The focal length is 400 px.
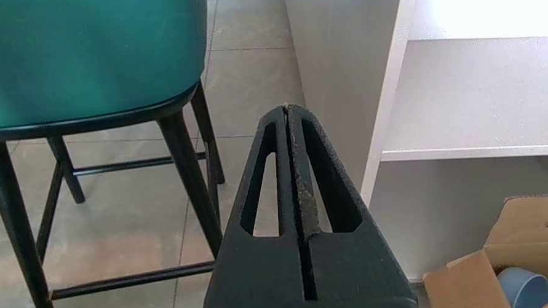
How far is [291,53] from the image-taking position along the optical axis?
1721mm

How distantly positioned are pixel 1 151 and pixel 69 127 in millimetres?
161

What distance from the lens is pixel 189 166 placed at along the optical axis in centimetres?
64.5

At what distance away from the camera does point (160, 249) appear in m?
0.993

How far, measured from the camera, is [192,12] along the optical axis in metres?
0.464

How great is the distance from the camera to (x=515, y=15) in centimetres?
79.0

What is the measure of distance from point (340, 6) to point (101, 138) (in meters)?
0.950

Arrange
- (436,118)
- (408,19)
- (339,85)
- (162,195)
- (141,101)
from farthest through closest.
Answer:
(162,195)
(339,85)
(436,118)
(141,101)
(408,19)

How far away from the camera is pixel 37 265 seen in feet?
2.343

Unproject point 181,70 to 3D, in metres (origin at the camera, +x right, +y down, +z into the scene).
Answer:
(-0.119, -0.107, 0.497)

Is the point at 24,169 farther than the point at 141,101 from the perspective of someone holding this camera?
Yes

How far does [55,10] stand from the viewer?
0.364 m

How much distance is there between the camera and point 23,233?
0.660 meters

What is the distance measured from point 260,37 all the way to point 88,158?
96.4 cm

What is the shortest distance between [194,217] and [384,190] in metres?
0.494

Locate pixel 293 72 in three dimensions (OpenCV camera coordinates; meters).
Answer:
(0.078, -0.332, 1.606)

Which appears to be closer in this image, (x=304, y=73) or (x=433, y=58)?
(x=433, y=58)

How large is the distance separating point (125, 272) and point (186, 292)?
16.5cm

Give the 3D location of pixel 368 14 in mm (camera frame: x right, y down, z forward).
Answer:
(126, -188, 528)

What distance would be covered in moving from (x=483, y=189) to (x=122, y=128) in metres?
1.096

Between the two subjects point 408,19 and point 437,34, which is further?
point 437,34

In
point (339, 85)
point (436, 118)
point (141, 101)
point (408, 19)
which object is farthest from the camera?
point (339, 85)

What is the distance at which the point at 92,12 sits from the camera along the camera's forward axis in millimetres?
375
